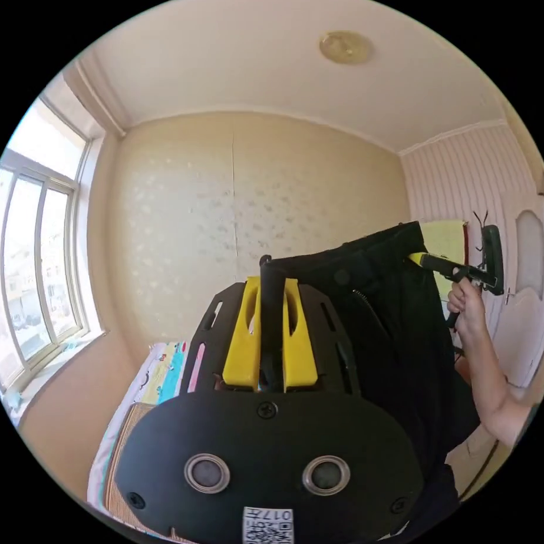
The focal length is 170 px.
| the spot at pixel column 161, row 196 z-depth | 143.9 centimeters |
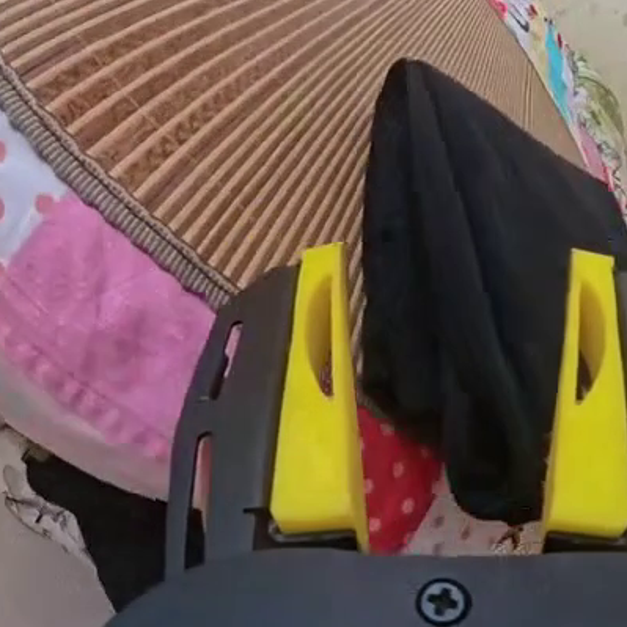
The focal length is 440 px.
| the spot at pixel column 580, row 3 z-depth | 119.5 centimeters |
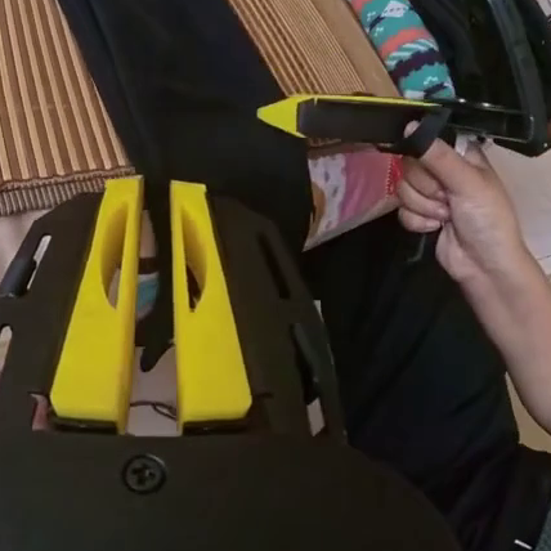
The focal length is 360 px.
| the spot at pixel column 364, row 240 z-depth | 68.6 centimeters |
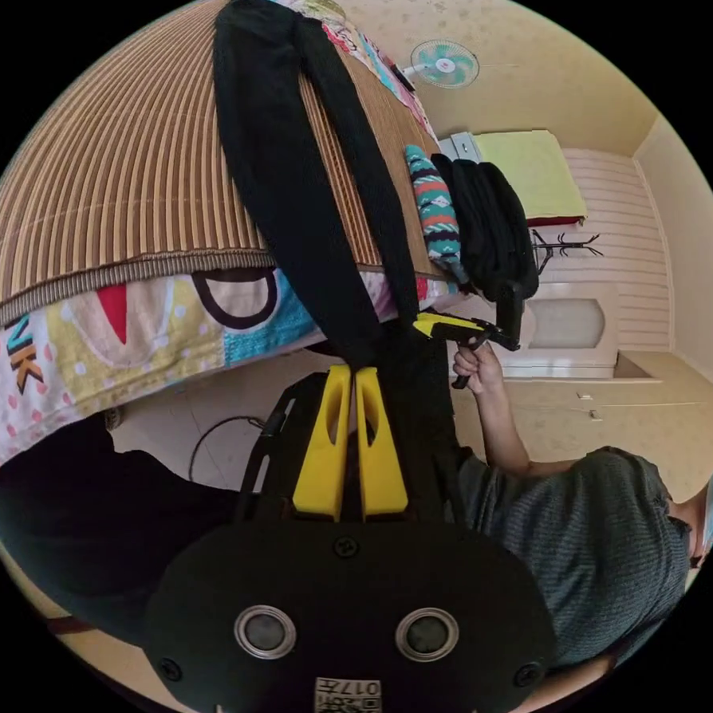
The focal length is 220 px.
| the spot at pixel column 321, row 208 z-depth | 24.2 centimeters |
